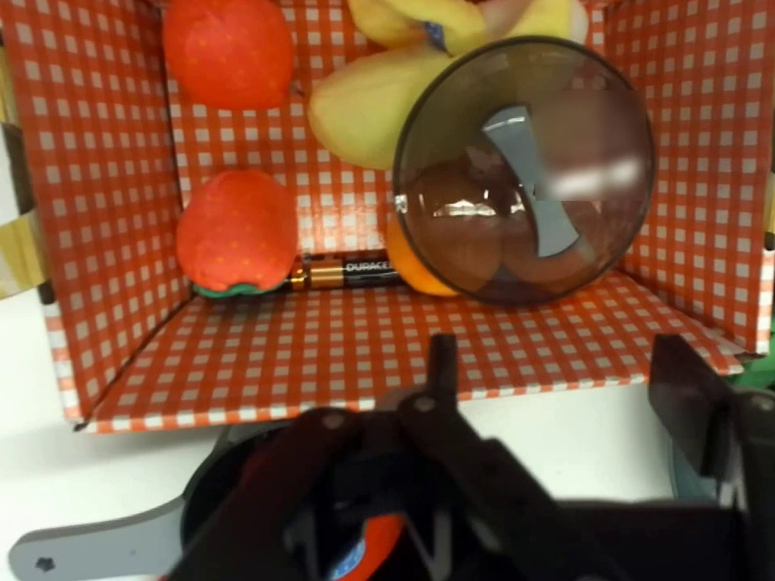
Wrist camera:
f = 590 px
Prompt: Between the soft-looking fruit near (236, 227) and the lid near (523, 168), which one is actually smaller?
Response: The soft-looking fruit

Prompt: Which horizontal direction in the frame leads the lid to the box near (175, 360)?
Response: Left

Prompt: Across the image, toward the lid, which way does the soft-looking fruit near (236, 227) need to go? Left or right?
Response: Right

